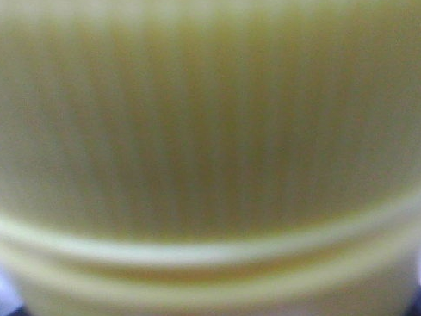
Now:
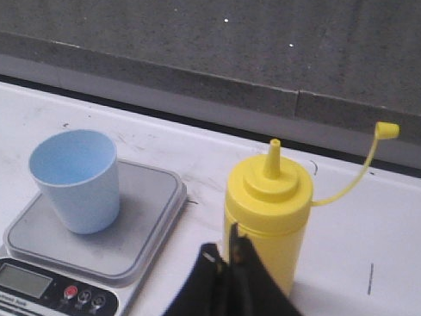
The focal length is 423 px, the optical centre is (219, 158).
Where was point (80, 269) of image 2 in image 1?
out of view
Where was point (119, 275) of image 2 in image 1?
out of view
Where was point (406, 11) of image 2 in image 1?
out of view
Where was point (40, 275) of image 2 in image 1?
out of view
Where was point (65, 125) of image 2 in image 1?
out of view
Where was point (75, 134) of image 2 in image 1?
out of view
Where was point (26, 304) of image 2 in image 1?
out of view
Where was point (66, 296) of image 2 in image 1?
out of view
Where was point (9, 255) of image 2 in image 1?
out of view
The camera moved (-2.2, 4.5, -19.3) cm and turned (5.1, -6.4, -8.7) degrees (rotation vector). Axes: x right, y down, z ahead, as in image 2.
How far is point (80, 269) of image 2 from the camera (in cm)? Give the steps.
In image 1: out of view, so can't triangulate
Depth by eye ≈ 38.7 cm
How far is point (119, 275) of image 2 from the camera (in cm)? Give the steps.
In image 1: out of view, so can't triangulate
Depth by eye ≈ 38.3 cm
